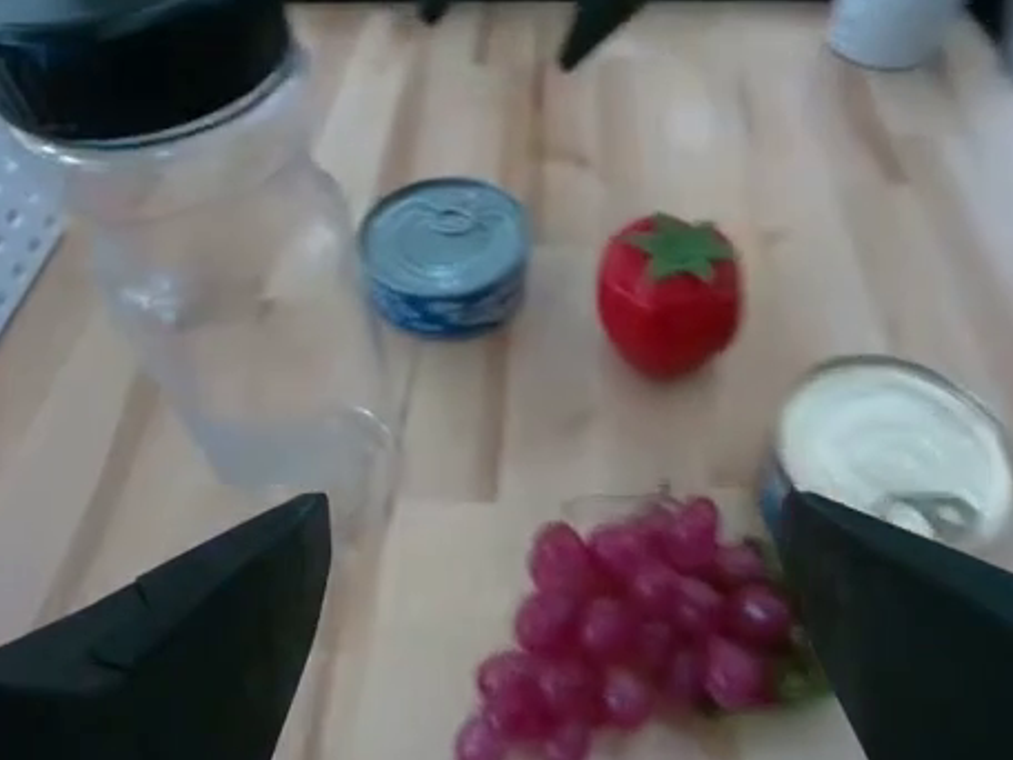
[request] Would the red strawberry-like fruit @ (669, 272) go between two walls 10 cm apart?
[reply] Yes.
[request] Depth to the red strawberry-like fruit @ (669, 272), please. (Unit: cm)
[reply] 29.2 cm.
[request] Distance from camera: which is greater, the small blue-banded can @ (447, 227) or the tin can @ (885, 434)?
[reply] The small blue-banded can.
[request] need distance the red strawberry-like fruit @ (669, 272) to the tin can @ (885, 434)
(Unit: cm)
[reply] 10.1 cm.
